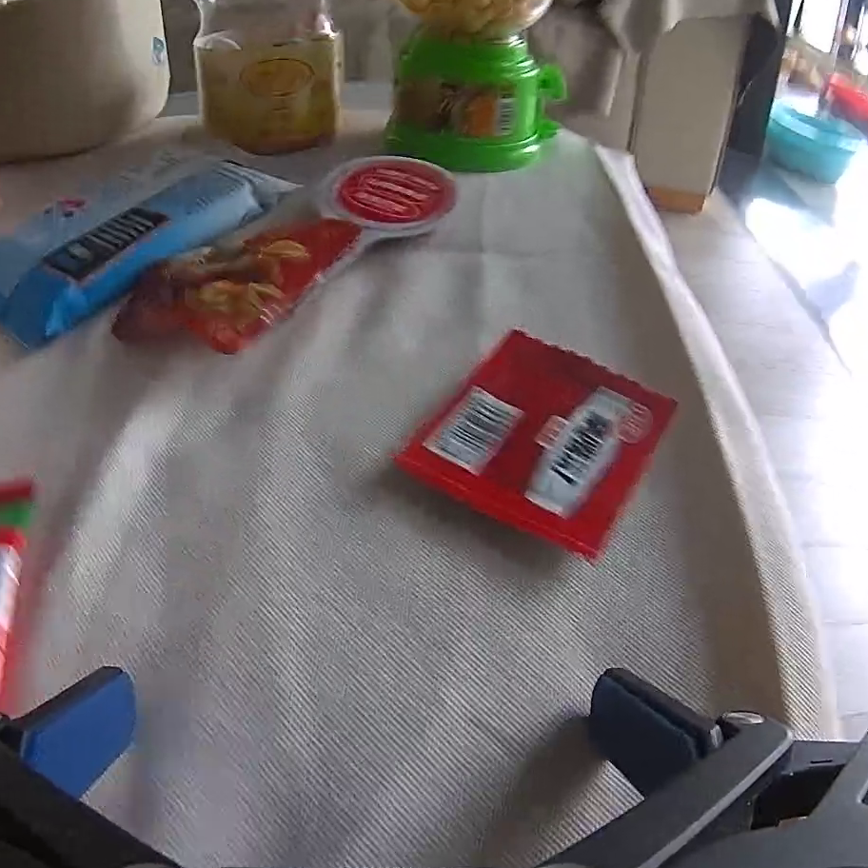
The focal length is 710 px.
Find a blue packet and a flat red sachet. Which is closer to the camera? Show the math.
Blue packet: at (122, 234), depth ≈ 25.9 cm
Flat red sachet: at (540, 438), depth ≈ 19.8 cm
Comparison: 19.8 < 25.9
Closer: flat red sachet
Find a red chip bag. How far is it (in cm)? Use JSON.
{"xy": [253, 281], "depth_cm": 23.9}
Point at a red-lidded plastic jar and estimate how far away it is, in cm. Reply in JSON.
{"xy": [269, 23], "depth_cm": 29.7}
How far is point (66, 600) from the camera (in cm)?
16.9
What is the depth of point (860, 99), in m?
2.21
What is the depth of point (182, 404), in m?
0.22
